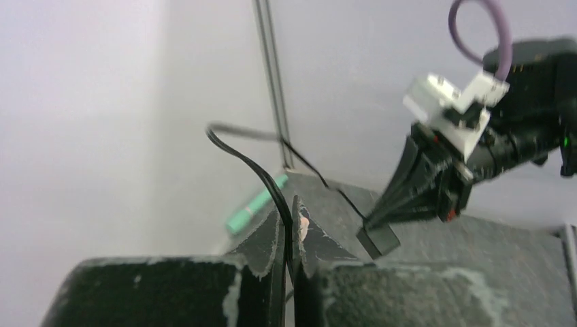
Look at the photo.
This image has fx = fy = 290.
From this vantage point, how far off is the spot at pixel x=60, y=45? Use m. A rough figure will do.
0.36 m, roughly.
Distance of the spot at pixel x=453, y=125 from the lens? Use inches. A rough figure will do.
About 10 in.
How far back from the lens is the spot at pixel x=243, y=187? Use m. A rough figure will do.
It's 0.79 m away.
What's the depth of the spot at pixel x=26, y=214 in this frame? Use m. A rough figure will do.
Roughly 0.37 m.
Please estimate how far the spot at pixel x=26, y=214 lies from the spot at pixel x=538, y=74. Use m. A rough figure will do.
Around 0.58 m, point to point.
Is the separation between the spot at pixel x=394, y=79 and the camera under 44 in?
yes
